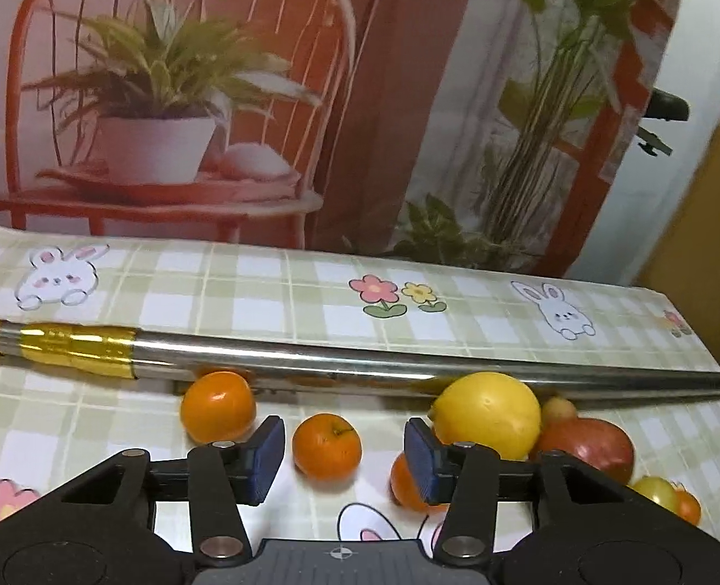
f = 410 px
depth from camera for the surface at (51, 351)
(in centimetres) 18.4 centimetres.
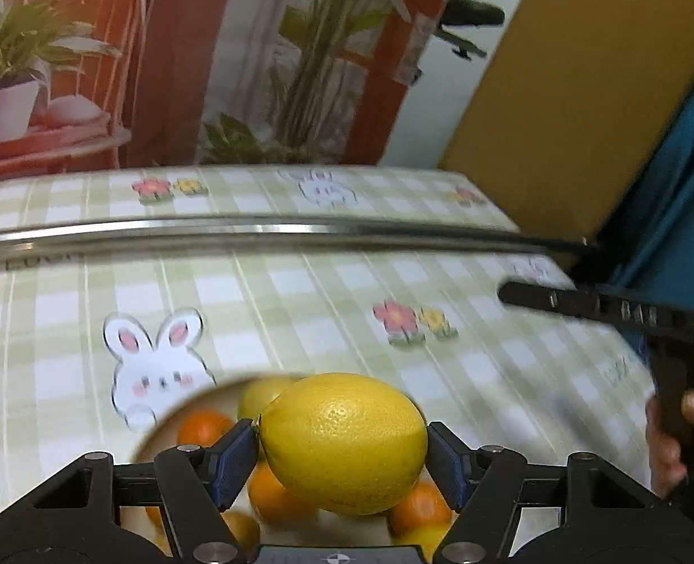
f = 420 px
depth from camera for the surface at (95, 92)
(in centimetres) 47.1 centimetres.
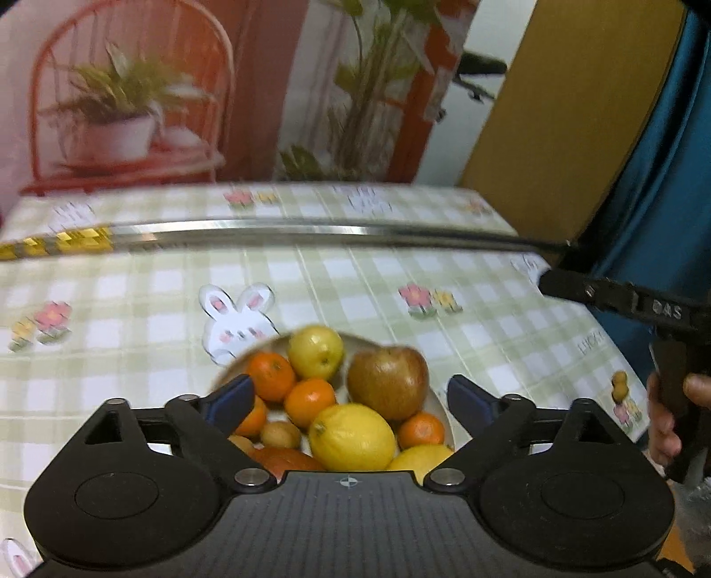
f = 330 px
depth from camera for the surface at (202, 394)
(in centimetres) 23.4 centimetres.
